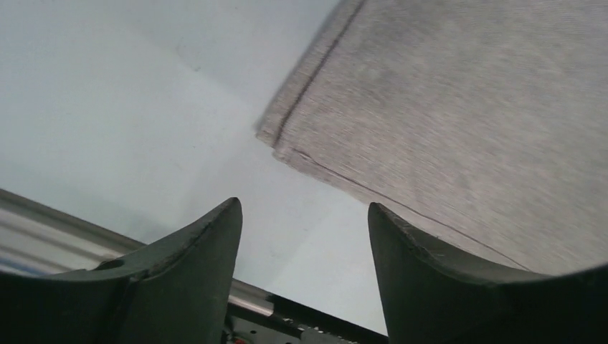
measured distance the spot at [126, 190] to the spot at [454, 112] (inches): 8.7
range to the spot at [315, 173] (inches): 8.2
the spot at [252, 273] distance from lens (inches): 10.5
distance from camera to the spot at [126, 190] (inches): 8.5
